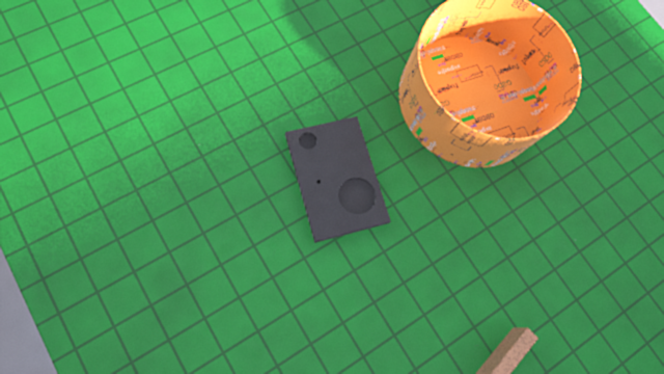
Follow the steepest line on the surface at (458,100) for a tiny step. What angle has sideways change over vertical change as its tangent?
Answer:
90 degrees.
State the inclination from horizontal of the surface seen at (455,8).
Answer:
90 degrees.
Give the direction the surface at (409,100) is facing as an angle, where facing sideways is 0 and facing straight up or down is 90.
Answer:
0 degrees.
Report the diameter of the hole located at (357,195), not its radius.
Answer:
1.5in.
